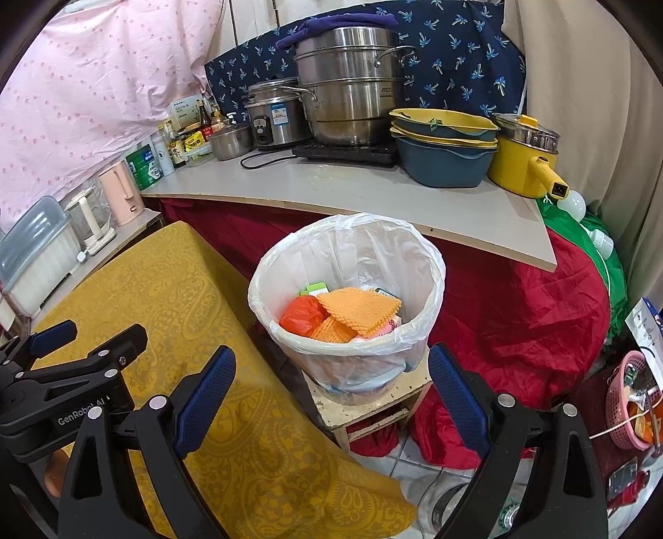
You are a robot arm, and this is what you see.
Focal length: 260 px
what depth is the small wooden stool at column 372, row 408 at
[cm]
44.0 cm
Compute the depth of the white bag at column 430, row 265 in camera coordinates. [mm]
325 mm
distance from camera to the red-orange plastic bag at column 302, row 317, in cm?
36.4 cm
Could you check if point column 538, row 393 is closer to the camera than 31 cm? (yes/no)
no
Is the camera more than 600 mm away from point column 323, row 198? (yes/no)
no
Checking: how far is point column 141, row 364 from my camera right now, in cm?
26.6 cm
